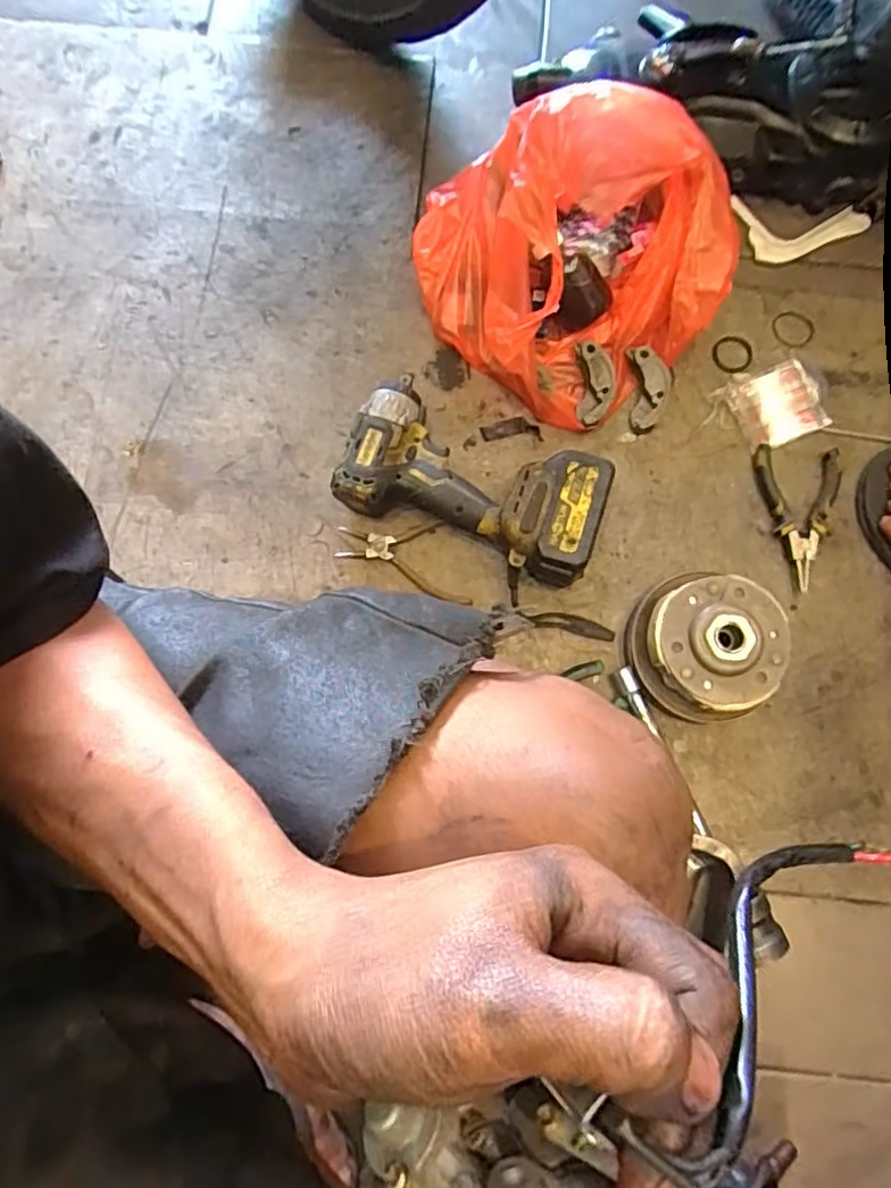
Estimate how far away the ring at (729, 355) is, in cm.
74.1
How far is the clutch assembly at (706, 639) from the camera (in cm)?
63.4
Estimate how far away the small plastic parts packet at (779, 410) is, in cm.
71.7
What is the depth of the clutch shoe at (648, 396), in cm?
71.3
